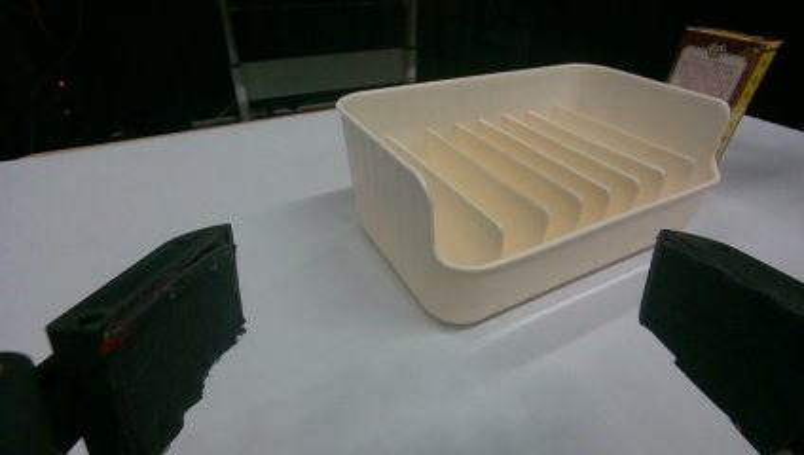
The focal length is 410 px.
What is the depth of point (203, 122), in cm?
162.0
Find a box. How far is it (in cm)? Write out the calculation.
Position in the image: (725, 59)
Edges: (675, 59), (750, 99)
Size in the image = √((750 - 675)² + (99 - 59)²) = 85 px
True size ≈ 6.4 cm
Distance from the camera = focal length · true size / size in the image = 410 · 6.4 / 85 = 30.9 cm
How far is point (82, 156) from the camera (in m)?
0.399
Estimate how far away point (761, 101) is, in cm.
65.2
